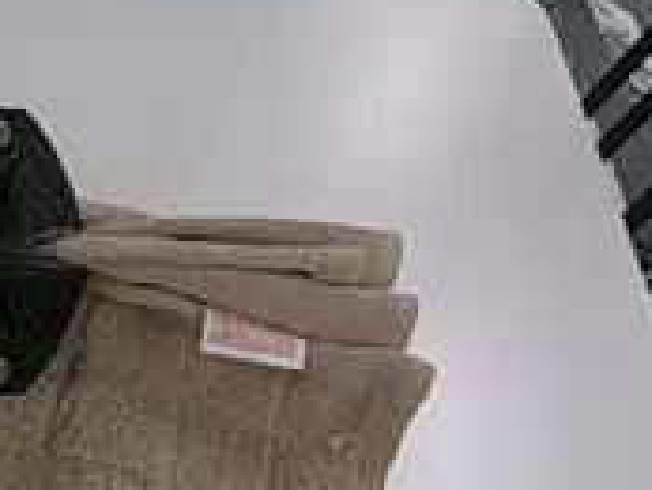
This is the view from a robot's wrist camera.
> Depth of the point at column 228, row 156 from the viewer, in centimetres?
Estimated at 37.6 cm.
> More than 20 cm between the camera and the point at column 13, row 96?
Yes.
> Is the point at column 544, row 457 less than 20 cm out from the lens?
No.
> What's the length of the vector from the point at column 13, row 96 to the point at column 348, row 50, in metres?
roughly 0.236 m
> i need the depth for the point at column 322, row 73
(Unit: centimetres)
Estimated at 47.4 cm.
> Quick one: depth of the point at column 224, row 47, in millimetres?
Somewhere near 437 mm.
